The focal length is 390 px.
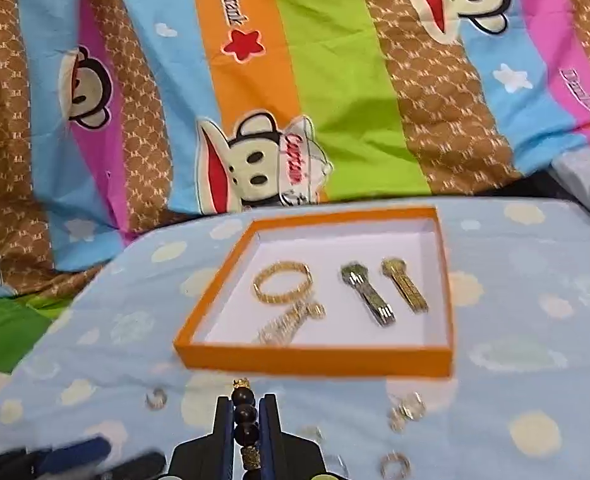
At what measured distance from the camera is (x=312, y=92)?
1.919ft

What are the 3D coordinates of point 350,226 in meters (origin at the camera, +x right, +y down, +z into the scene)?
(0.061, -0.015, 0.424)

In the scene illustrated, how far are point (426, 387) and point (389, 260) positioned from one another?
149 mm

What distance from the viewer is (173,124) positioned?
639mm

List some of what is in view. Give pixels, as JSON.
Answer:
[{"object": "strand", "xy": [246, 426]}]

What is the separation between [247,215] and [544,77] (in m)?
0.543

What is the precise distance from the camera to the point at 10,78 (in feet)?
1.632

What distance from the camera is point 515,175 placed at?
469mm

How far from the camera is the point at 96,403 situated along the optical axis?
0.284 metres

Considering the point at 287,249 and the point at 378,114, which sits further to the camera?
the point at 378,114

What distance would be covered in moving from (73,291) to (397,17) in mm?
746

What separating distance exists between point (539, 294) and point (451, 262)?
0.301ft

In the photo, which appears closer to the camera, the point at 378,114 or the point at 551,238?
the point at 551,238

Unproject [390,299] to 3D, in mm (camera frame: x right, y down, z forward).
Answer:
(82, 48, 324)

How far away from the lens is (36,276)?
0.619m

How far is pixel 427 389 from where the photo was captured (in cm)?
23.3

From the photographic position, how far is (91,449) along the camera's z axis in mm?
222

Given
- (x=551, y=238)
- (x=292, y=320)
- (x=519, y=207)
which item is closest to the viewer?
(x=292, y=320)
